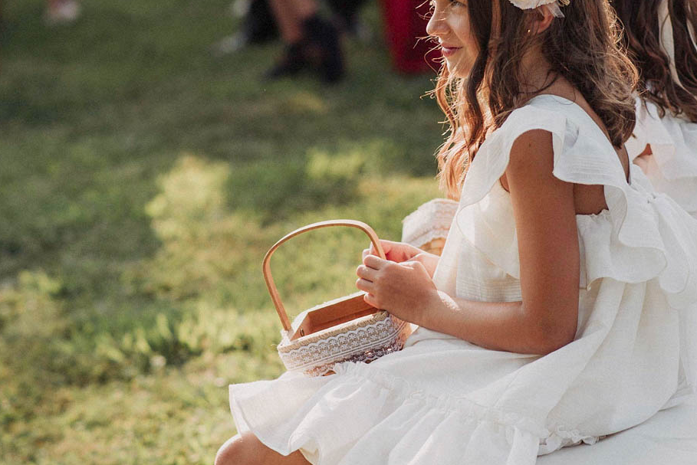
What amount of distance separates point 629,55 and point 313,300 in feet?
4.03

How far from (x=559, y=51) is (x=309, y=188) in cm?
221

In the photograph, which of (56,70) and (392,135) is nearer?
(392,135)

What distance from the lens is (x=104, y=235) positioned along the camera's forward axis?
12.0ft

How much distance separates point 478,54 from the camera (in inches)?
68.3

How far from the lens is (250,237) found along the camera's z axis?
3555mm

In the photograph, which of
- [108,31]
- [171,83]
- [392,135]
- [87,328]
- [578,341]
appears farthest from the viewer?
[108,31]

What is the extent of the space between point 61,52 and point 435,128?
2582 mm

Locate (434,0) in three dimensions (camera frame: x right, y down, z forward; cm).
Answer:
(13, -35, 176)

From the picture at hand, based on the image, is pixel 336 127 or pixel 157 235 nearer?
pixel 157 235

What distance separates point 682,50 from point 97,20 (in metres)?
5.22

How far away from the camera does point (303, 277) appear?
125 inches

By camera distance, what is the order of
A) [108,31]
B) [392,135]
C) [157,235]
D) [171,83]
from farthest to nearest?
1. [108,31]
2. [171,83]
3. [392,135]
4. [157,235]

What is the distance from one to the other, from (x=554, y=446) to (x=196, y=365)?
1.32 metres

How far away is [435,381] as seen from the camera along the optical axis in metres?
1.69

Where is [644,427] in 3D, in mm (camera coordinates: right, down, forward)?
(421, 277, 1721)

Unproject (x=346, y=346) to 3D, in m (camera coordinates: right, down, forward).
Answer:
(0.00, 0.16, 1.71)

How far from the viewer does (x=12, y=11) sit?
7233 mm

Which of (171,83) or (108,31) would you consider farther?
(108,31)

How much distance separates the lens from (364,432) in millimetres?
1634

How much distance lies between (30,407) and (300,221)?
1.17 m

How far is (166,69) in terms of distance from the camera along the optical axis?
5699 millimetres

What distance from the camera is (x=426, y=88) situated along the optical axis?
16.1 ft
